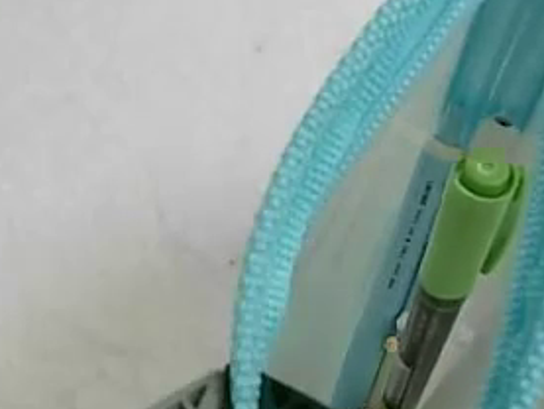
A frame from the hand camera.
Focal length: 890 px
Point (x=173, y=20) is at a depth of 13.6 in.
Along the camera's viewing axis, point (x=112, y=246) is 12.7 in out.
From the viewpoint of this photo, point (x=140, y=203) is 12.8 in away.
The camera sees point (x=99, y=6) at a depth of 13.8 in.
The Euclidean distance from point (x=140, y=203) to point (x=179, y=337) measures 2.0 in.
